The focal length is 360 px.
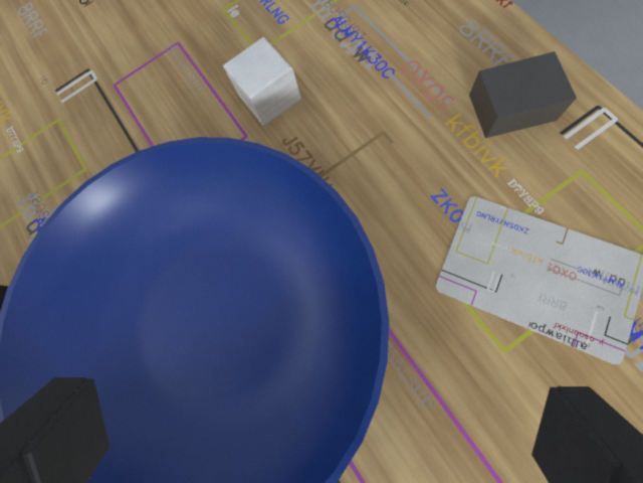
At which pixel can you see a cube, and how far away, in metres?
[263,81], 0.191 metres

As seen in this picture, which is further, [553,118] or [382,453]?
[553,118]

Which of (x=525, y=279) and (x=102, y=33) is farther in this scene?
(x=102, y=33)

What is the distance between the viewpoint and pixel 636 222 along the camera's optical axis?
0.582 feet

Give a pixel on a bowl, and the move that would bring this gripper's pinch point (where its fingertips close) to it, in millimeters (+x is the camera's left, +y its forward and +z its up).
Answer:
(205, 316), offset (60, 105, 1)

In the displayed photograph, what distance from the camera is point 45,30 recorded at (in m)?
0.258

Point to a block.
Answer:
(520, 95)

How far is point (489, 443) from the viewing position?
162mm

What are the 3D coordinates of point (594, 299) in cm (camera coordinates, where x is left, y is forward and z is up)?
(-12.8, 17.0, -2.7)

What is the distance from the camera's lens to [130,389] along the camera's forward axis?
181 millimetres

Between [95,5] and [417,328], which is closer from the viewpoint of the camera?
[417,328]

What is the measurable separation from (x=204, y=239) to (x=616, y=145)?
0.729ft

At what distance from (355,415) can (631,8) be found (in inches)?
69.20

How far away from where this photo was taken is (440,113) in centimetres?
20.5

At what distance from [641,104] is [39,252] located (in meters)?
1.584

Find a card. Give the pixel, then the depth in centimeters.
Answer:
(545, 278), 17.5 centimeters

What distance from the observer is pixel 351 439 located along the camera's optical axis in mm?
137

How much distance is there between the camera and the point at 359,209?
196 millimetres

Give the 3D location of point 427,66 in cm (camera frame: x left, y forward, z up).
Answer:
(-6.2, 21.3, 10.2)

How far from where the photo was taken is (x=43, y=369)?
17.1cm

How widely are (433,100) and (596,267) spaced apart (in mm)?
120
